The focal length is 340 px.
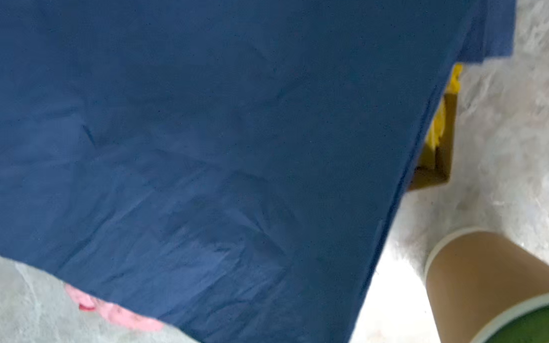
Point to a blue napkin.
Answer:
(192, 80)

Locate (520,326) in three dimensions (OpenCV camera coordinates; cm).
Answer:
(9.7, 5.7, 11.7)

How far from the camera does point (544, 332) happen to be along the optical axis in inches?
4.28

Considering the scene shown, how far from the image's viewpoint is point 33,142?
0.210 meters

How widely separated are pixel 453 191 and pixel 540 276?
2.98 inches

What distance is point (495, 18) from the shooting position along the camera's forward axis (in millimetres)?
114

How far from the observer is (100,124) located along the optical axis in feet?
0.663

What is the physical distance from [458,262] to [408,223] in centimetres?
4.2

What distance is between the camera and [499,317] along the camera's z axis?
0.124m

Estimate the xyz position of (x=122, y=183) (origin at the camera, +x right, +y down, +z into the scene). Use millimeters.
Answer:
(-82, 7, 203)

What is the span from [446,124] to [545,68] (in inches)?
3.64

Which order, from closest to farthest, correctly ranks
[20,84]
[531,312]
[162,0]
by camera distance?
[531,312]
[162,0]
[20,84]

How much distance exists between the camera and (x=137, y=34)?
0.633ft

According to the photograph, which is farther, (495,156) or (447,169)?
(495,156)

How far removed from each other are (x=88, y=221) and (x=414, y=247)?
198mm

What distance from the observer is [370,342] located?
0.776ft

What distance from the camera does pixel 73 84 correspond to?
20.2 cm

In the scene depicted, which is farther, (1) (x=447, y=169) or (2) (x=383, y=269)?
(2) (x=383, y=269)
